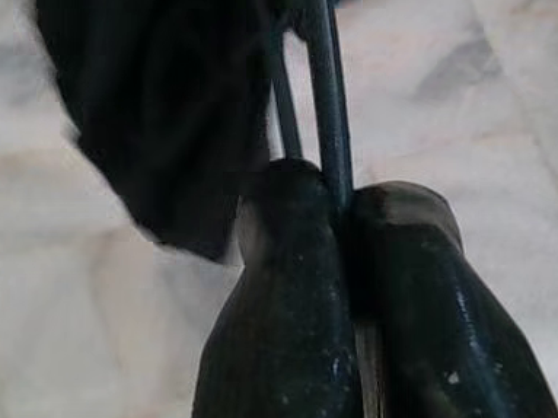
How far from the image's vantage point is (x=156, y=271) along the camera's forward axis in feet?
2.693

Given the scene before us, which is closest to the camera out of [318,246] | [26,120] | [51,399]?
[318,246]

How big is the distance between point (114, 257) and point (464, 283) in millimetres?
800

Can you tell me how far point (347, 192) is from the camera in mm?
86

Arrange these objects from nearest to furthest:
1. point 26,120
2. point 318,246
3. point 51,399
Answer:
point 318,246 < point 51,399 < point 26,120

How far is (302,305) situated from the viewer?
0.207 ft

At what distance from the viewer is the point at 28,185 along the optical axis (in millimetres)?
854

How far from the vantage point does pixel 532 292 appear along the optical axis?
843 mm

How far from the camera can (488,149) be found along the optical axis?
915 millimetres

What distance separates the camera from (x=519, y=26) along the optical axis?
998mm

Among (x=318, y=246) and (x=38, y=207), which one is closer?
(x=318, y=246)

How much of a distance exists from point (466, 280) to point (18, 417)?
2.629 ft

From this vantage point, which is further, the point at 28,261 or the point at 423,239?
the point at 28,261

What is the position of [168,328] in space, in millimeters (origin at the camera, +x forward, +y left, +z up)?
(794, 143, -156)

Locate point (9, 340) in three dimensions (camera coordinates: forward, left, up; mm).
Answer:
(780, 343, -167)

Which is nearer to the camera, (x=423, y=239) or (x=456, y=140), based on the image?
(x=423, y=239)

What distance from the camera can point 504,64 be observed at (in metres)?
0.969

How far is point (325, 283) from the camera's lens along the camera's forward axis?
2.58 inches

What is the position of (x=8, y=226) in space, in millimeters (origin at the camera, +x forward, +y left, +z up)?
(832, 372, -24)

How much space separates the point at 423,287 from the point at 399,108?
0.896 m

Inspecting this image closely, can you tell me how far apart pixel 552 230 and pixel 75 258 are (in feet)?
2.264

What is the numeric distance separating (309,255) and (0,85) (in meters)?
0.958
